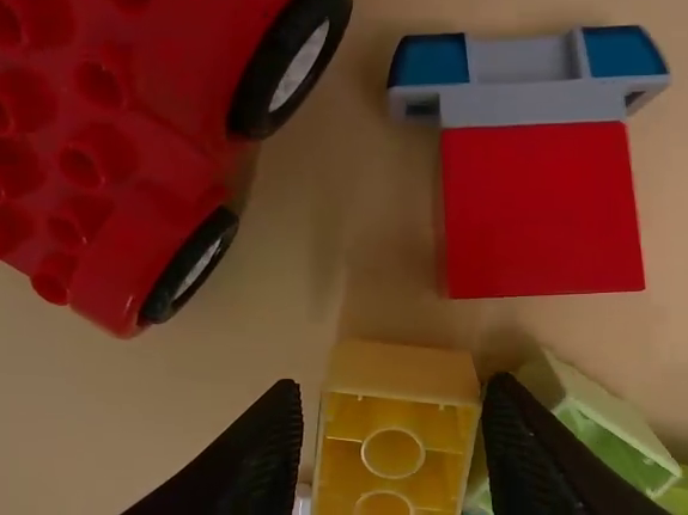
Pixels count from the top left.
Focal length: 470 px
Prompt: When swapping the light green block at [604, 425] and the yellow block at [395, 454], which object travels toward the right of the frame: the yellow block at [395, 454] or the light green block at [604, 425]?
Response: the yellow block

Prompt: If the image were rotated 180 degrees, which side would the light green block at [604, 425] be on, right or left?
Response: left

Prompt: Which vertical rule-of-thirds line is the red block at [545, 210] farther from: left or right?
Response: left

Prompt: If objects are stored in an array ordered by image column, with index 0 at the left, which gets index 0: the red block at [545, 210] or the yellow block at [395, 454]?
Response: the yellow block

